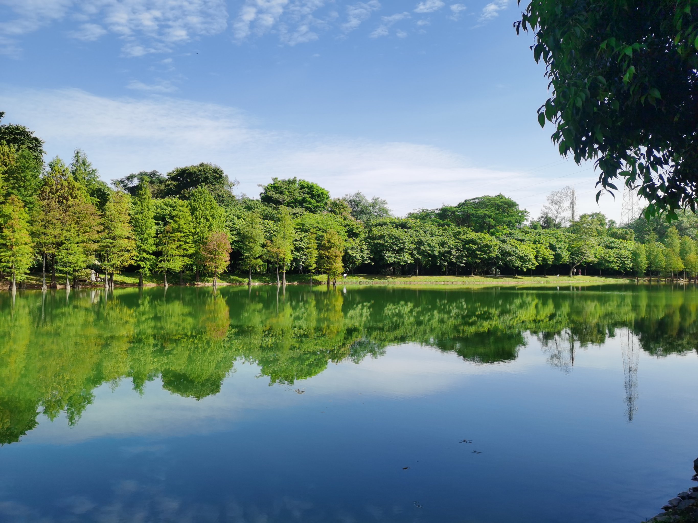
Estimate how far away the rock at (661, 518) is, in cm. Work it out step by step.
Edges: (645, 521), (673, 521)
True size ≈ 21.8 cm
Apparent size = 673 - 645 = 28 px
Focal length ≈ 460 px
Distance = focal length · true size / apparent size = 460 · 21.8 / 28 = 358.1 cm
